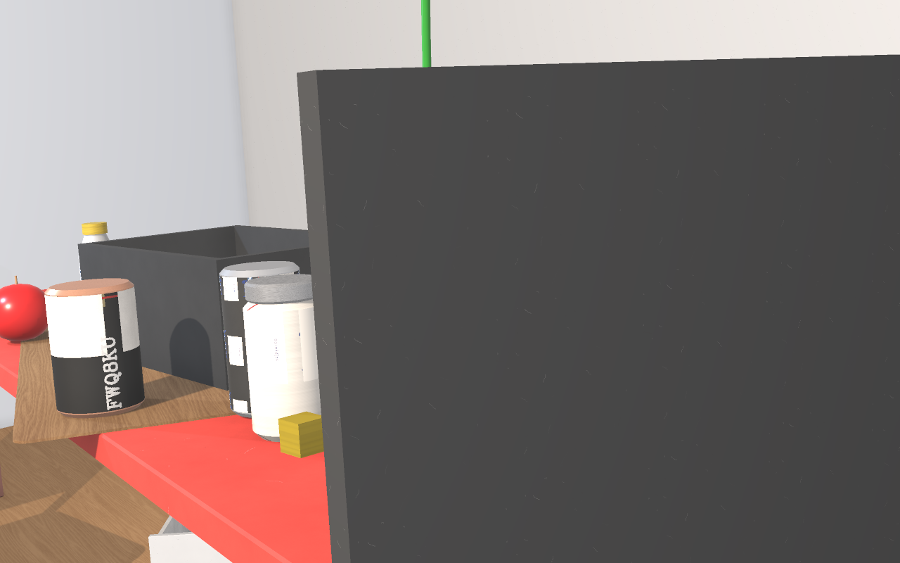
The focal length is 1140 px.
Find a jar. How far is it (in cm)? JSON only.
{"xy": [280, 350], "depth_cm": 85.1}
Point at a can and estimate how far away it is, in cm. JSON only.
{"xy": [95, 347], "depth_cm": 95.4}
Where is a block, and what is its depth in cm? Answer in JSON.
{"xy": [301, 434], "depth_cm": 82.3}
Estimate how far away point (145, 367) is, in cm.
115.9
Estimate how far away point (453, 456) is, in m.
0.57
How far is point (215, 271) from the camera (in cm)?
102.5
